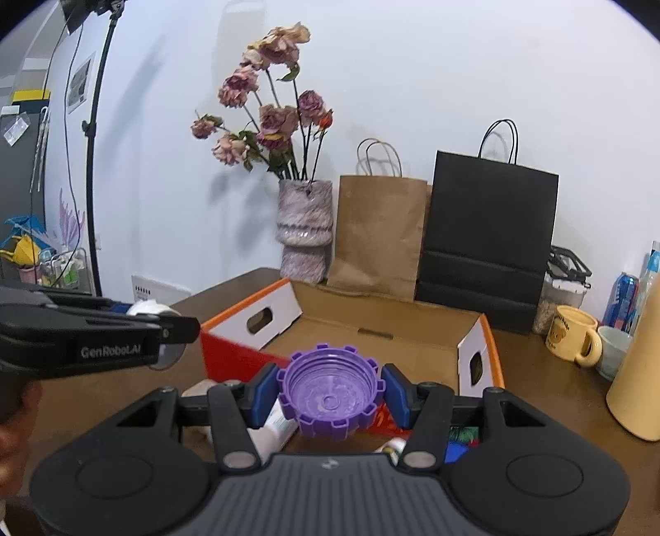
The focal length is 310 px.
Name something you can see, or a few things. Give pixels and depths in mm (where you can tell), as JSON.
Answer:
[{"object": "cluttered rack", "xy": [54, 264]}, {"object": "tall light stand", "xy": [90, 152], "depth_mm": 596}]

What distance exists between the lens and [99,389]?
299 mm

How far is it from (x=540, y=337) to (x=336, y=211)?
561 mm

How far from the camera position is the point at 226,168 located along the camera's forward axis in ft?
2.77

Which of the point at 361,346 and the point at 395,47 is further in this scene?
the point at 395,47

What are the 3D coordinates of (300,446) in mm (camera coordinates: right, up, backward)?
(-30, -144, -272)

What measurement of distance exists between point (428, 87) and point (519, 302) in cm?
52.2

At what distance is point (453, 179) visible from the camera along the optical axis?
20.75 inches

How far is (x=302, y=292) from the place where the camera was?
20.97 inches

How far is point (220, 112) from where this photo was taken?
78.8 cm

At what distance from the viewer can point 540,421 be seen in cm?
6.4

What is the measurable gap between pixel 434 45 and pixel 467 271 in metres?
0.55

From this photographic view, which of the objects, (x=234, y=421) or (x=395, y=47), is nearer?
(x=234, y=421)

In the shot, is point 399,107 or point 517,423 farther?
point 399,107

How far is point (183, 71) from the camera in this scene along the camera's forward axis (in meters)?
0.78

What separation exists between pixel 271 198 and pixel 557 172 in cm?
74.7

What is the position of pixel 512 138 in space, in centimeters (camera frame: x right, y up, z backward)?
(40.7, 35.9, -53.2)

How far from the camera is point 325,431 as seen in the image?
125 millimetres
